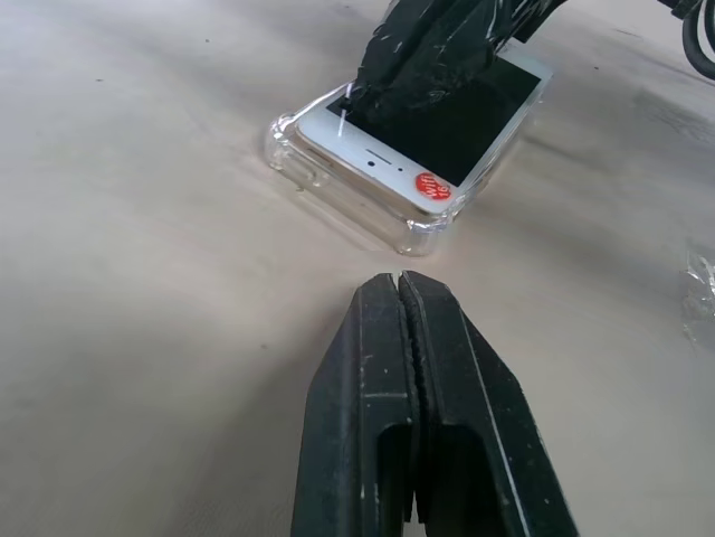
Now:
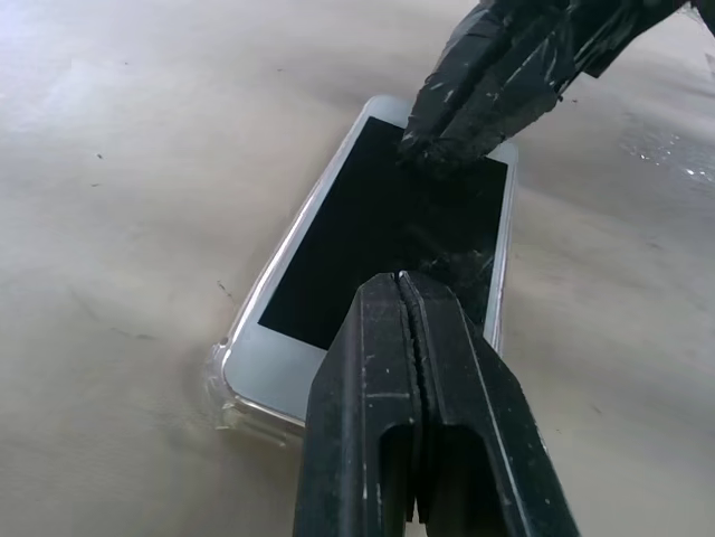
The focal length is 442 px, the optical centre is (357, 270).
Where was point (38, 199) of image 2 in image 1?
[153, 53]
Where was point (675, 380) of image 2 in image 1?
[646, 251]
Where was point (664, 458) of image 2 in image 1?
[629, 291]
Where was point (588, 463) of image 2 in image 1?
[569, 281]
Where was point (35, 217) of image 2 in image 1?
[151, 63]
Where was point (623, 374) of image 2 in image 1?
[605, 239]
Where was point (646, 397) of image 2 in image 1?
[620, 256]
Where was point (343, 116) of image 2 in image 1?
hidden
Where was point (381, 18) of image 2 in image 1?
out of view
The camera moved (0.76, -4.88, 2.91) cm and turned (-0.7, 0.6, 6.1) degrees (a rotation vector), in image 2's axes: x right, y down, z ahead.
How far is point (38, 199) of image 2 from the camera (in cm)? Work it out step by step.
Match in image 1: (153, 53)
Lens distortion: small
Corrected for the turn = (153, 53) rotated by (0.7, -0.6, -6.1) degrees = (124, 69)
Parallax in y = 69 − 199 = -130 px
Pixels from centre = 69 − 270 = -201 px
Depth = (focal length × move down − pixels from centre × move ahead) ÷ parallax = (442 × (-4.88) − (-201) × 2.91) ÷ (-130) = (-2156.96 − (-584.91)) ÷ (-130) = -1572.05 ÷ (-130) = 12.1 cm
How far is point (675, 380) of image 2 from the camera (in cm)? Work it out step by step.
Match in image 1: (646, 251)
Lens distortion: small
Corrected for the turn = (646, 251) rotated by (0.7, -0.6, -6.1) degrees = (636, 216)
Parallax in y = 216 − 380 = -164 px
Pixels from centre = 216 − 270 = -54 px
Depth = (focal length × move down − pixels from centre × move ahead) ÷ parallax = (442 × (-4.88) − (-54) × 2.91) ÷ (-164) = (-2156.96 − (-157.14)) ÷ (-164) = -1999.82 ÷ (-164) = 12.2 cm
